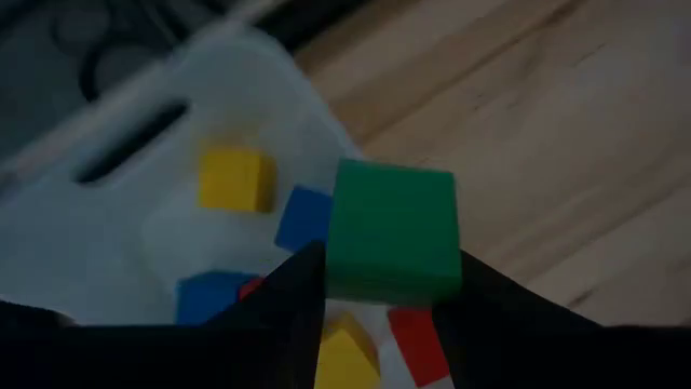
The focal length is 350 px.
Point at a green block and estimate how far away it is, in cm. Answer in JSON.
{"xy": [392, 246], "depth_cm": 7.8}
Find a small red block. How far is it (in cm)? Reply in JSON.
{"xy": [428, 350], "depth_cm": 16.1}
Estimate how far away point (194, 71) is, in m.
0.134
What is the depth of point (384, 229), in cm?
8.0
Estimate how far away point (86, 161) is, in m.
0.145
